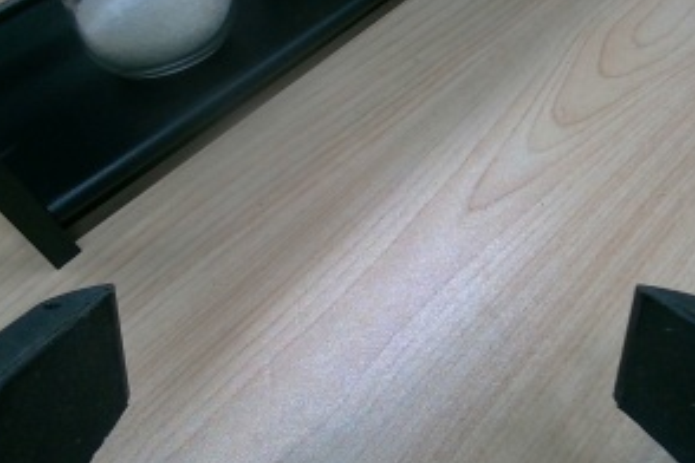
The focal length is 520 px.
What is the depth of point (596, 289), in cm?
12.6
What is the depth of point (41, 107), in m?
0.215
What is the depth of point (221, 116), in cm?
19.3
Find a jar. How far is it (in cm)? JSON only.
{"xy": [152, 31], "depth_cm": 19.4}
